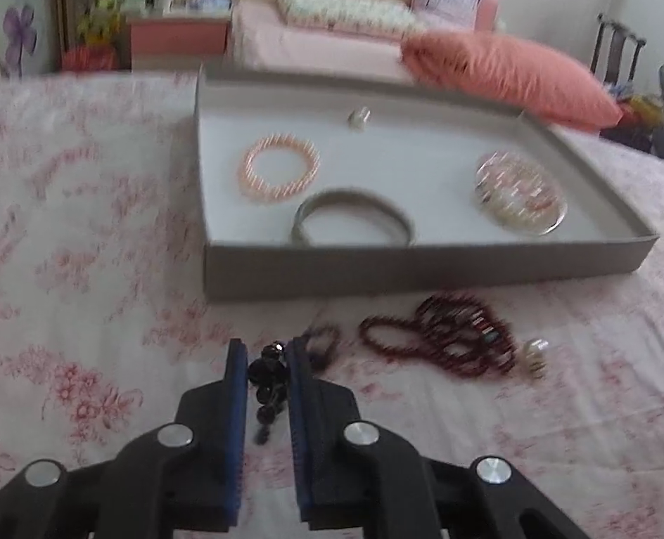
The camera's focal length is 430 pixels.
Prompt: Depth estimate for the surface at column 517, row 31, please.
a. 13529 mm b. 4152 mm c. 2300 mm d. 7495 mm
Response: c. 2300 mm

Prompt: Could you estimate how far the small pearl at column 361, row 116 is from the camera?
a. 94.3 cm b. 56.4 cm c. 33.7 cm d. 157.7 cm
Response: c. 33.7 cm

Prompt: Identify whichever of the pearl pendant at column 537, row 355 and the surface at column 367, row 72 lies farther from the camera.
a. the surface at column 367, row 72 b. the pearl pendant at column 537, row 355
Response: a. the surface at column 367, row 72

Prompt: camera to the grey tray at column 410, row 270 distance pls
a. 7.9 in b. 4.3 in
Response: a. 7.9 in

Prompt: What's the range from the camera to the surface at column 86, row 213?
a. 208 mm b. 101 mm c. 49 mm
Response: a. 208 mm

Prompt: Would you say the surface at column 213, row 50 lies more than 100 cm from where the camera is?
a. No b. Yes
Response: b. Yes

